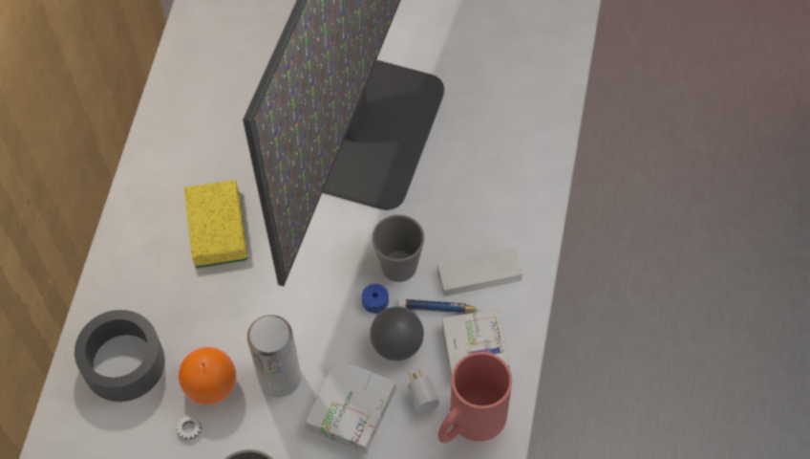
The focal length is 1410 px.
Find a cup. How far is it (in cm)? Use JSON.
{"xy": [398, 246], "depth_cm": 180.1}
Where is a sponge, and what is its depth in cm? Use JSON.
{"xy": [215, 224], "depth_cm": 180.0}
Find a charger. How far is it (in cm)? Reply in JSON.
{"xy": [422, 393], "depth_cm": 168.2}
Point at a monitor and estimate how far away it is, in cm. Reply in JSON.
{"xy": [320, 116], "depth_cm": 161.8}
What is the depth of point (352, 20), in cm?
164.3
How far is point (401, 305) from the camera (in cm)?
176.5
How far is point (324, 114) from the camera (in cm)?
163.3
